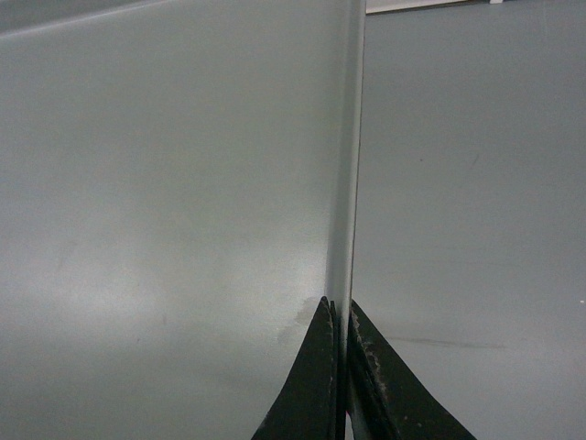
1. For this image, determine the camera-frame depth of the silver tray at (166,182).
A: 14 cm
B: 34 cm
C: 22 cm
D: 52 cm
A
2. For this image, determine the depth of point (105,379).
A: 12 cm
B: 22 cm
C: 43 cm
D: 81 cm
A
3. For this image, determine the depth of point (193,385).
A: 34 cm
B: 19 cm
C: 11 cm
C
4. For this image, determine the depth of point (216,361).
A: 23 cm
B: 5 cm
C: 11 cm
C
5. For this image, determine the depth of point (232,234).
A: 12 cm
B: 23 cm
A
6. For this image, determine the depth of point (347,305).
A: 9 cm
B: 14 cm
A
